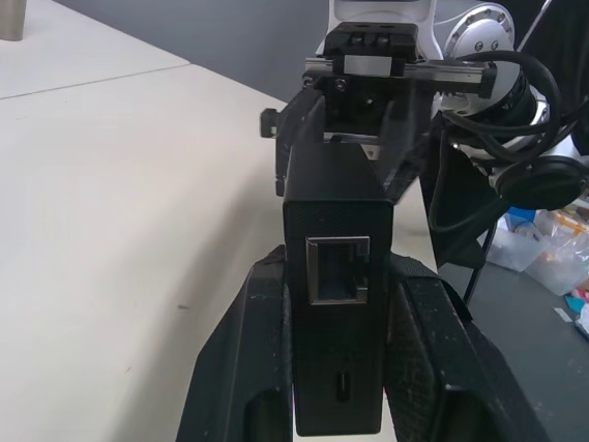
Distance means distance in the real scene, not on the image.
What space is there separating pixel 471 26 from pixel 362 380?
28.1 centimetres

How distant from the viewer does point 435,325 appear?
66mm

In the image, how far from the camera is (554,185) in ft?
1.054

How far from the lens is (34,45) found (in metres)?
0.450

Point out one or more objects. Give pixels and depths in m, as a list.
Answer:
- small black box (339, 287): 0.077 m

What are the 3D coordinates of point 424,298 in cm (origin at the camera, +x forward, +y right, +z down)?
(7.2, 2.3, 1.4)

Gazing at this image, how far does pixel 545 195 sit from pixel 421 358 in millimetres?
328

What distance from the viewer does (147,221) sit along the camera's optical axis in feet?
0.843

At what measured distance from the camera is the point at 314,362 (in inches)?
3.24

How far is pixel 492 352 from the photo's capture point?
6.2 centimetres

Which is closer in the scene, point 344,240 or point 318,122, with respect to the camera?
point 344,240

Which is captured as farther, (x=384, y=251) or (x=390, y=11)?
(x=390, y=11)

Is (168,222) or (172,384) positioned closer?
(172,384)

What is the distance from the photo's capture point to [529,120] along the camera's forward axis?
323mm

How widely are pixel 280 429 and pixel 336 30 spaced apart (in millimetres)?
176

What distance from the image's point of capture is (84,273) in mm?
202

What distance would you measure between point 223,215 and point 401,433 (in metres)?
0.235

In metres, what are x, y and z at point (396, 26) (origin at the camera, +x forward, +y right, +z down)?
(0.186, 0.047, -0.089)
